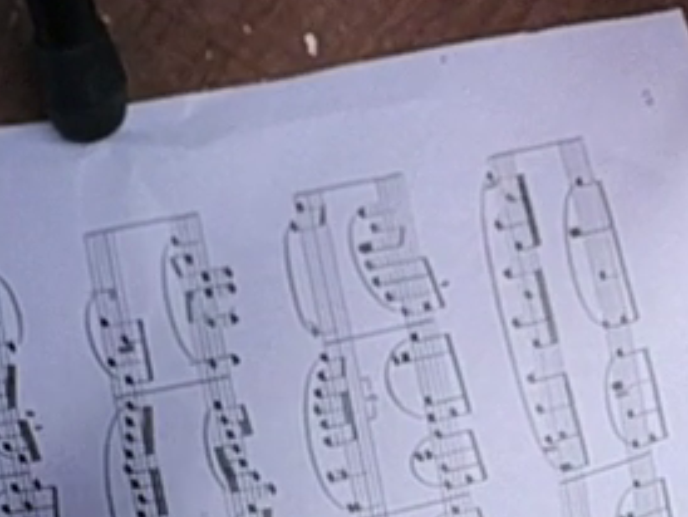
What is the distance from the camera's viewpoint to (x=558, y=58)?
0.652 ft

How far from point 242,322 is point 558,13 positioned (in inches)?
4.29

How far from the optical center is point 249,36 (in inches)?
7.39

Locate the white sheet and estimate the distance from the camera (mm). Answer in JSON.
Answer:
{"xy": [192, 365], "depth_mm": 175}

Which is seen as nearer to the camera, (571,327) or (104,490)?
(104,490)

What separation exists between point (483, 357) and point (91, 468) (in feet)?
0.288

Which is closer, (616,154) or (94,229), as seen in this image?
(94,229)

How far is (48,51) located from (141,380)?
0.070 metres

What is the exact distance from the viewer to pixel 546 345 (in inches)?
7.45

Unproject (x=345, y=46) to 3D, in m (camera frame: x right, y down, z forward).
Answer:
(0.001, -0.049, 0.191)

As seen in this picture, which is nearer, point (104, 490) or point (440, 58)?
point (104, 490)

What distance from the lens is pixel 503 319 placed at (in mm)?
188

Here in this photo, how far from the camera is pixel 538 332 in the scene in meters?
0.189

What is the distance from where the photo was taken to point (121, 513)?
0.551ft

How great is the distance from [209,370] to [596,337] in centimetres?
8.8

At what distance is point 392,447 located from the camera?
18.0cm

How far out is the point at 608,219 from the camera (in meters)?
0.195

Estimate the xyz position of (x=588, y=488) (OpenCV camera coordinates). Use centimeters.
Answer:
(5.7, 5.3, 18.7)
